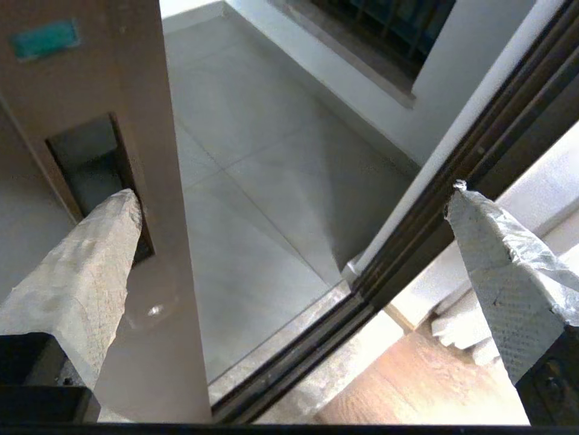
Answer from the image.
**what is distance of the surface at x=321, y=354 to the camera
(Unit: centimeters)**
approx. 109.1 centimeters

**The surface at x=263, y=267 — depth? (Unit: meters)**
approx. 1.268 meters

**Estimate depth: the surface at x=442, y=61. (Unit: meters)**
approx. 1.220 meters

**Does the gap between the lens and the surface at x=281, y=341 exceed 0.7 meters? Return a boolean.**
true

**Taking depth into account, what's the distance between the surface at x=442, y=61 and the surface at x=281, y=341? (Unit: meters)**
approx. 0.964 meters

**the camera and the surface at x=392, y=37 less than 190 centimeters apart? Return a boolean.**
true

